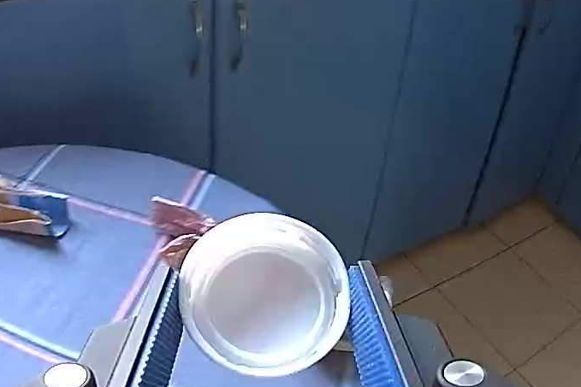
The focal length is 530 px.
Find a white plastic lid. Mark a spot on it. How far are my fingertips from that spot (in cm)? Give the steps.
Where the fingertips would meet: at (267, 288), depth ~ 12.9 cm
White plastic lid: at (262, 282), depth ~ 12.3 cm
Ahead = object depth - fingertip depth = 12.3 - 12.9 = -0.6 cm
Right of the fingertips ~ -0.1 cm
Down from the fingertips ~ -0.3 cm
Total distance = sqrt(ahead**2 + right**2 + down**2) = sqrt((-0.6)**2 + (-0.1)**2 + (-0.3)**2) = 0.7 cm
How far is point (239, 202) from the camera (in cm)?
48.8
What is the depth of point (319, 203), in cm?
100.4
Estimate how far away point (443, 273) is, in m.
1.24
